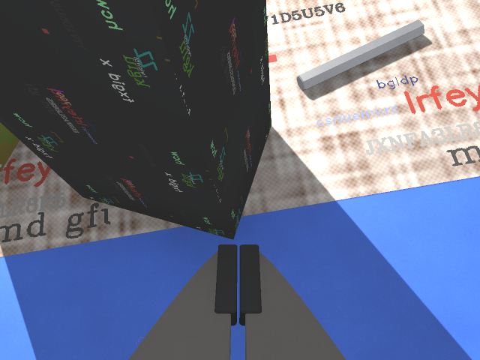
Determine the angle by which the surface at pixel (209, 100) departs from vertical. About 0 deg.
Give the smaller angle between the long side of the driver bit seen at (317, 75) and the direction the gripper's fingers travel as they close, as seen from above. About 27 deg.
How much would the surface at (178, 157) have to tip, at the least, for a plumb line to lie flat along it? About 0 deg.
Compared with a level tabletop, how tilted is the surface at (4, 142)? About 72 deg.
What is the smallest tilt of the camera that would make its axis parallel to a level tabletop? About 64 deg.
